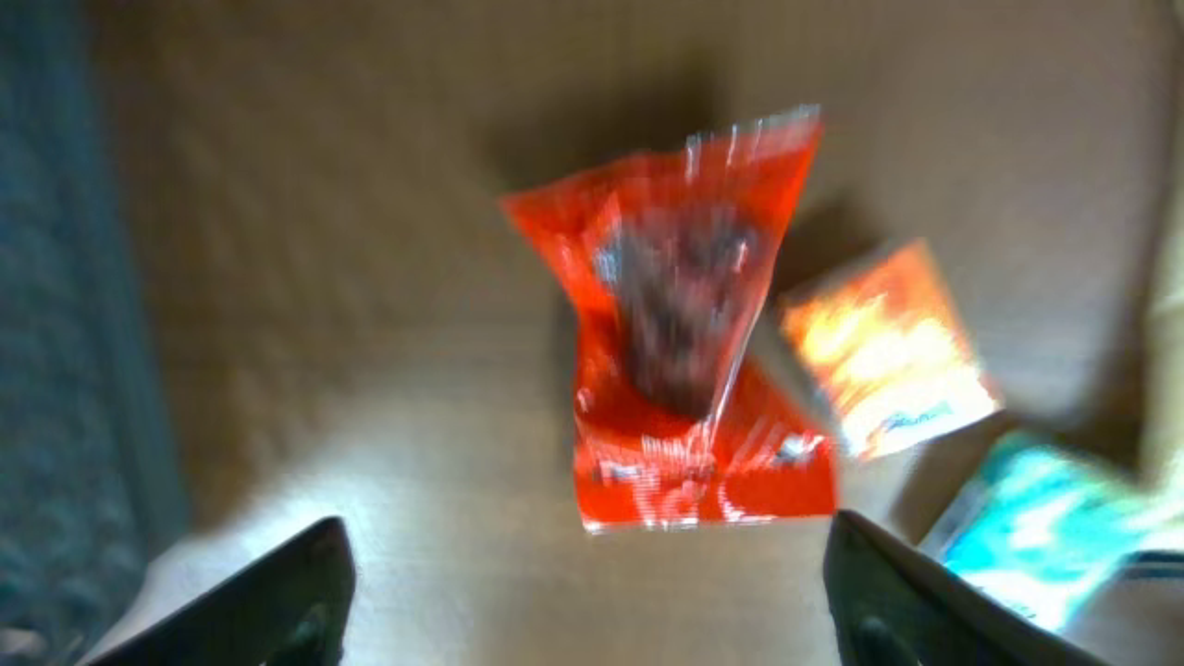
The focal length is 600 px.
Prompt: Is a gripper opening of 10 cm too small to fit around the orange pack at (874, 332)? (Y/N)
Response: N

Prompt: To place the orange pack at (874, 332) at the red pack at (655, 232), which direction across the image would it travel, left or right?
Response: left

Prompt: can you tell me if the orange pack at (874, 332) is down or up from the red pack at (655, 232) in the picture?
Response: down

